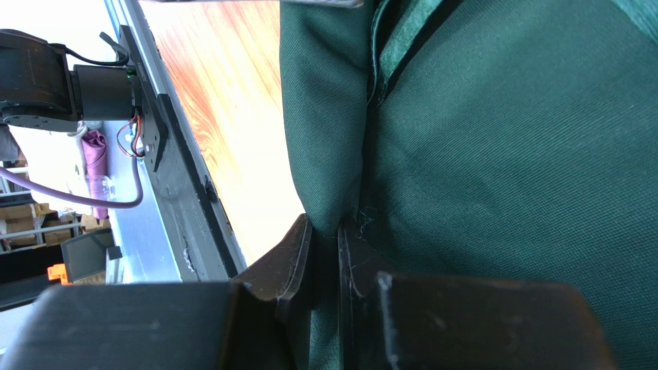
(1) State the lateral offset of the green cloth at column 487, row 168 with respect to the gripper tips. Use cm. A rough figure will do. Just the number. Positive means left.
Solution: -5
